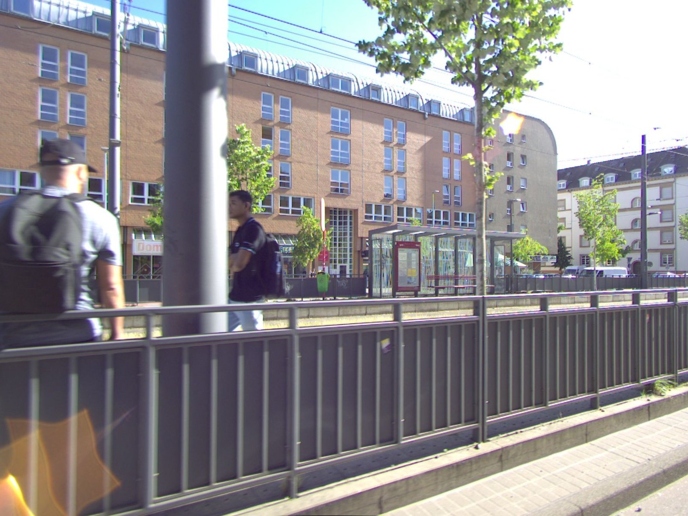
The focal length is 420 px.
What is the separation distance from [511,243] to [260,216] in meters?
42.8

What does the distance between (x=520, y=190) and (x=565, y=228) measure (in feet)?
97.4

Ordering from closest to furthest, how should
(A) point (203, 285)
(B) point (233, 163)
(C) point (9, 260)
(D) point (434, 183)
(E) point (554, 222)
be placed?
1. (C) point (9, 260)
2. (A) point (203, 285)
3. (B) point (233, 163)
4. (D) point (434, 183)
5. (E) point (554, 222)

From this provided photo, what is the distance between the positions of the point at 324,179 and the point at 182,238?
1462 inches

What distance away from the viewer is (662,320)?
439 cm

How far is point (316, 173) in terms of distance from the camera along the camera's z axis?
125 ft

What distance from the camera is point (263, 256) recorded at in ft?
11.0

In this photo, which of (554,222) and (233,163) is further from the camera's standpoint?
(554,222)

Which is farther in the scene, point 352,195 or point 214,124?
point 352,195

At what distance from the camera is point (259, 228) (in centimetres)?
326

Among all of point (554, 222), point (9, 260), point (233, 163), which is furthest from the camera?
point (554, 222)

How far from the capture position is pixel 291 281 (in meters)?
3.40

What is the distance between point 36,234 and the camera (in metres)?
1.55

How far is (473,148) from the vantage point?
4.04m

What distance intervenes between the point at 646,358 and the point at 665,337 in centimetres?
37

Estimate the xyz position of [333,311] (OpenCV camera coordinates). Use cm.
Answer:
(-32, 157, 1277)

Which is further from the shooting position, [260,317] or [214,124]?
[260,317]

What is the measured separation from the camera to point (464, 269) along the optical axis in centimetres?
2041

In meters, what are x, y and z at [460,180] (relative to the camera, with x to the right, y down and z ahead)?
(12.91, -8.26, 47.43)

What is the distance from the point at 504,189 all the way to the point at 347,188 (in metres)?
21.0

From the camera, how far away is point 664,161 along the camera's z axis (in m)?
64.4

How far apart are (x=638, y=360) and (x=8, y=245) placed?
4839 mm

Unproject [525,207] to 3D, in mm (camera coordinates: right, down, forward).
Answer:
(22011, -5930, 52018)
